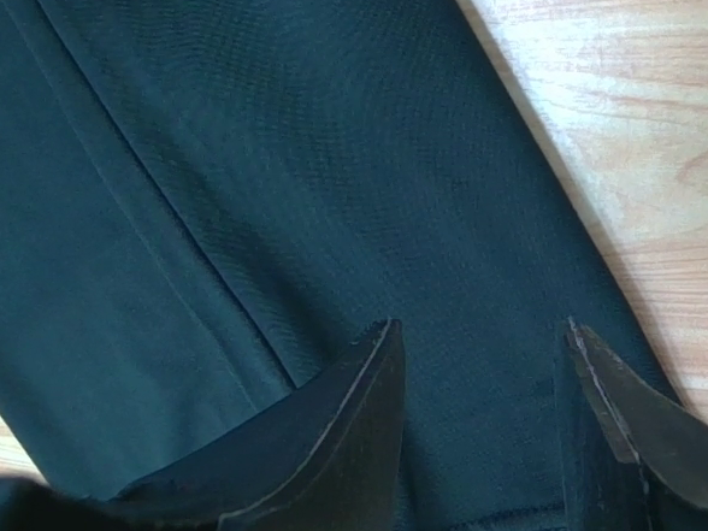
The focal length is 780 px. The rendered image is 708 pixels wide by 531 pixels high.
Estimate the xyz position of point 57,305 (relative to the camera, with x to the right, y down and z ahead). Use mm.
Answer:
(-101, 14, 290)

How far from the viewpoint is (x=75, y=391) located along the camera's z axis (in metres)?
0.302

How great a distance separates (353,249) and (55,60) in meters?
0.107

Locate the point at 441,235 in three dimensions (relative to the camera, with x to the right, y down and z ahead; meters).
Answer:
(0.024, -0.008, 0.211)

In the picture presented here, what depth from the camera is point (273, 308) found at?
9.67 inches

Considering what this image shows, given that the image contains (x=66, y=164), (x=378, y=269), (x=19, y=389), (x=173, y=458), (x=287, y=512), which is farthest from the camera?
(x=19, y=389)

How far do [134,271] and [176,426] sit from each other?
5.8 cm

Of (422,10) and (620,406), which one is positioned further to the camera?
(422,10)

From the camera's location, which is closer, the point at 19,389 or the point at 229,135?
the point at 229,135

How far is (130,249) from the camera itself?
265mm

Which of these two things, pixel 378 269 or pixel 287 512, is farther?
pixel 378 269

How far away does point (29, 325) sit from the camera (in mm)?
300

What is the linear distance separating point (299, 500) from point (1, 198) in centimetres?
23.9

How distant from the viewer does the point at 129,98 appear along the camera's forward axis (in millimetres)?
239

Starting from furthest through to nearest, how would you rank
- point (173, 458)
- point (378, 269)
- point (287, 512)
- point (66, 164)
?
point (173, 458), point (66, 164), point (378, 269), point (287, 512)

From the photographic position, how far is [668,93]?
0.559 feet

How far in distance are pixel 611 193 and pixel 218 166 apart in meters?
0.114

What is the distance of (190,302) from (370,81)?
0.100 meters

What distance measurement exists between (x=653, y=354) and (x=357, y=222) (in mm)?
89

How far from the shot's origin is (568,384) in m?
0.119

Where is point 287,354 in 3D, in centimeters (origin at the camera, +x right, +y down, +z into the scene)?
(-2.0, 2.8, 25.0)

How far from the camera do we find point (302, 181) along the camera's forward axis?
0.734 ft

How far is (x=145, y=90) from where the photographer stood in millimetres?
236
